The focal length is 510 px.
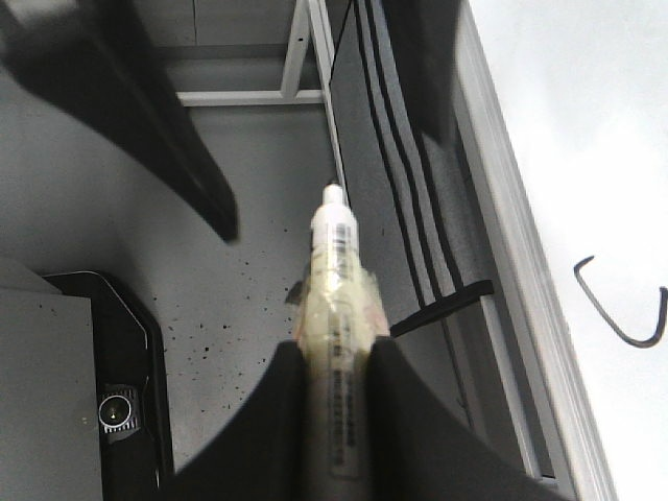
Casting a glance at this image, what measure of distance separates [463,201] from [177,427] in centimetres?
80.0

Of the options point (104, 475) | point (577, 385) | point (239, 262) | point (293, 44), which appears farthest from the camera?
point (239, 262)

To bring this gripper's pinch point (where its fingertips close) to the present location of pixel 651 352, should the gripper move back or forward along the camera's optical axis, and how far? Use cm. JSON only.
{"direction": "forward", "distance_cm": 13.3}

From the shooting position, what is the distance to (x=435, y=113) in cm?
14.2

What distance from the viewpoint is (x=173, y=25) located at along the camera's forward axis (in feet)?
3.503

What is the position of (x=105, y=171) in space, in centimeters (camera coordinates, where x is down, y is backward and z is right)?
(-14.8, -112.0, -50.6)

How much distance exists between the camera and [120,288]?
989mm

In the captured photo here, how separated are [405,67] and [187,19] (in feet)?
3.420

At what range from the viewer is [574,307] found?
27.7cm

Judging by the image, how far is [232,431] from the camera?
0.078m

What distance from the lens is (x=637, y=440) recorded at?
0.823ft

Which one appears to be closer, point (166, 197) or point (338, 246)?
point (338, 246)

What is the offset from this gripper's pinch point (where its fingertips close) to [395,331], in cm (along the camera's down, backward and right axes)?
(7.4, -47.3, 6.5)

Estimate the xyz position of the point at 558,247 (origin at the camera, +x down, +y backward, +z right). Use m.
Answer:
(0.005, -0.286, 0.123)

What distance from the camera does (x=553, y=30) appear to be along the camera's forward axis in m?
0.298

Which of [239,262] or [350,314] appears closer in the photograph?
[350,314]

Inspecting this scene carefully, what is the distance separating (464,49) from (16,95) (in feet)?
3.728

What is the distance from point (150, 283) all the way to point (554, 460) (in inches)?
36.32

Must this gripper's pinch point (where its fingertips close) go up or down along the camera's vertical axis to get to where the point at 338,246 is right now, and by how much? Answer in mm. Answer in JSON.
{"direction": "up", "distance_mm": 30}

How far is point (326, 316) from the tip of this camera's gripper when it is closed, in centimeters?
1.4

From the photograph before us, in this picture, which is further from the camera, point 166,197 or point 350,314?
point 166,197

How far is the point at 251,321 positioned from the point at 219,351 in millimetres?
86

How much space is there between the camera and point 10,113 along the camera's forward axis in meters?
1.118

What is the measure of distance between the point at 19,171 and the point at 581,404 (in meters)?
1.163

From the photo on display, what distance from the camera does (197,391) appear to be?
1013 millimetres

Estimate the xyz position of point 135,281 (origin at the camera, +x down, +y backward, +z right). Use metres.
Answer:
(0.086, -1.060, -0.419)

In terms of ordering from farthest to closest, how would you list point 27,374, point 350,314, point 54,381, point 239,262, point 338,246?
1. point 239,262
2. point 54,381
3. point 27,374
4. point 338,246
5. point 350,314
